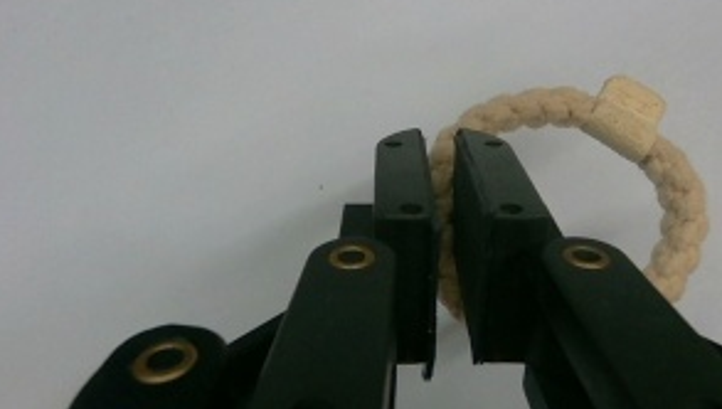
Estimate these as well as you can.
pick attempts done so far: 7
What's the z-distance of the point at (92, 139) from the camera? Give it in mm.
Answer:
186
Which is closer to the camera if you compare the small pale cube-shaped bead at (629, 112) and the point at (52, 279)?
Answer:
small pale cube-shaped bead at (629, 112)
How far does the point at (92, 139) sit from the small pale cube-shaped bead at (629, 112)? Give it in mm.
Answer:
166
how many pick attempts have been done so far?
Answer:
7 attempts
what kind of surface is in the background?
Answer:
it's a plain, pale grey or white surface.
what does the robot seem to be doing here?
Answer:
gripping a braided rope ring
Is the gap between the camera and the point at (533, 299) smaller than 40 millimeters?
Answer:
no
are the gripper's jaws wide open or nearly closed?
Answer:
nearly closed
